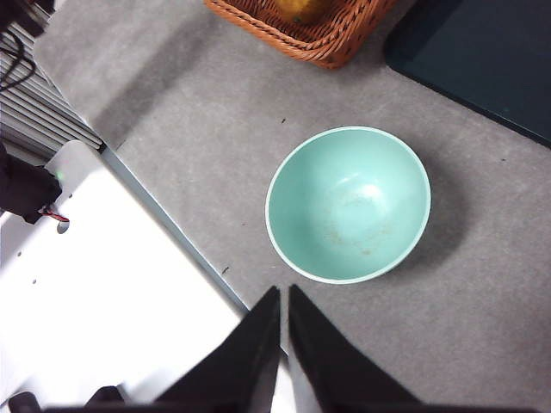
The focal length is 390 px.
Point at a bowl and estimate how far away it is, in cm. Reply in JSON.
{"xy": [349, 197], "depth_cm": 33.4}
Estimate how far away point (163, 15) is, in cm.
51.6
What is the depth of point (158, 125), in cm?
45.2
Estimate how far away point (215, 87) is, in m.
0.438
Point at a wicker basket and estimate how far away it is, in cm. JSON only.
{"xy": [325, 43], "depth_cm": 32.2}
